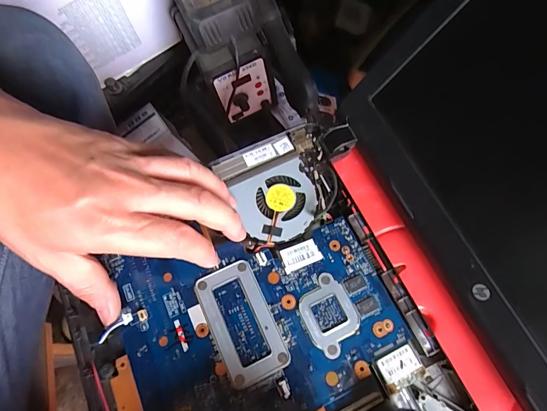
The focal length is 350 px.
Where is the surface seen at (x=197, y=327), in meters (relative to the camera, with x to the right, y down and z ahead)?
(-0.052, 0.083, 0.241)

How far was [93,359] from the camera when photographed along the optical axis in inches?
9.21

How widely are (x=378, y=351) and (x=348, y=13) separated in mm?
694

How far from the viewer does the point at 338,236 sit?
26.1cm

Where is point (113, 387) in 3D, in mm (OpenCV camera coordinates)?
(-104, 118, 228)

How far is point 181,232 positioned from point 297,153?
11.9cm

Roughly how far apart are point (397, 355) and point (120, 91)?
620 millimetres

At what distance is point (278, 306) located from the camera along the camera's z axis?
0.245 meters

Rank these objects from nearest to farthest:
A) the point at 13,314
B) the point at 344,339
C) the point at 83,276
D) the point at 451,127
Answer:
the point at 83,276, the point at 344,339, the point at 13,314, the point at 451,127

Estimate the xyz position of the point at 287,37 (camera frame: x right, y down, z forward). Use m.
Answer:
(0.020, -0.241, 0.504)

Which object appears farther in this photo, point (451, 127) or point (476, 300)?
point (451, 127)

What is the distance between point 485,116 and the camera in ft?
1.638

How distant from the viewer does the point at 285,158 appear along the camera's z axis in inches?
11.06

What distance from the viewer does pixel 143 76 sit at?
0.650 meters

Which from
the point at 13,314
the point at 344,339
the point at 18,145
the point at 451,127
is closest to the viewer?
the point at 18,145

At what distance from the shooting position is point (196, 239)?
21.7 centimetres

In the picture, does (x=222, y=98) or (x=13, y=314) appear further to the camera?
(x=222, y=98)

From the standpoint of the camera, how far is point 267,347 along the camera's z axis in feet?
0.774

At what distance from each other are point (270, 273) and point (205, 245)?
5.5 cm

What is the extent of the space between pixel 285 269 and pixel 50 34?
0.286 meters

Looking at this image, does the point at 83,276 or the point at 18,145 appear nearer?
the point at 18,145

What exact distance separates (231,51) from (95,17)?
0.221 metres

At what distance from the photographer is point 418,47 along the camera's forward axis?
23.3 centimetres
